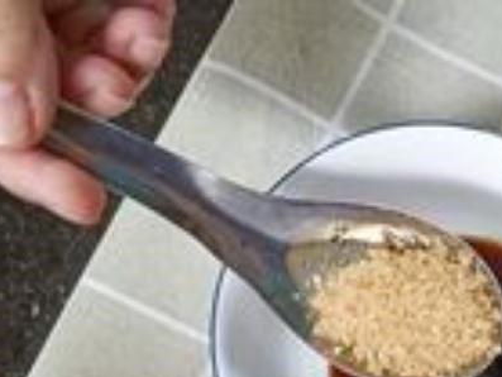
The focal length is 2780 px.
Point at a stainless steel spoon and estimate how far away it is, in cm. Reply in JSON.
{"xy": [261, 229], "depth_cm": 76.4}
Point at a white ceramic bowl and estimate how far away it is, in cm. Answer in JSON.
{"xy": [459, 204], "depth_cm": 81.0}
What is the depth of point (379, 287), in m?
0.77
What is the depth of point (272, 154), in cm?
82.7
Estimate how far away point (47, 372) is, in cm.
82.1
